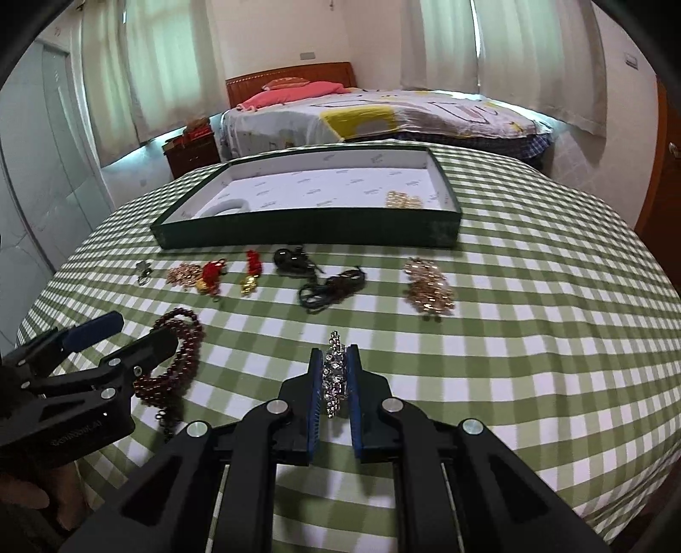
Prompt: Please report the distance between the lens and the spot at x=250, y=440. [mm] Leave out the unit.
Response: 61

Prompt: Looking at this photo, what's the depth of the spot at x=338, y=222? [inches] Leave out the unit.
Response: 8.1

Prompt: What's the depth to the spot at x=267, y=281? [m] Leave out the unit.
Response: 0.200

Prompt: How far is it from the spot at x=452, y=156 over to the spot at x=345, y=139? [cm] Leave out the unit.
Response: 30.0

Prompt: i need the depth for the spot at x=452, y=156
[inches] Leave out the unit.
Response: 14.7

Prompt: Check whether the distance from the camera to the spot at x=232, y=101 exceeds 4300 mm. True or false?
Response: False

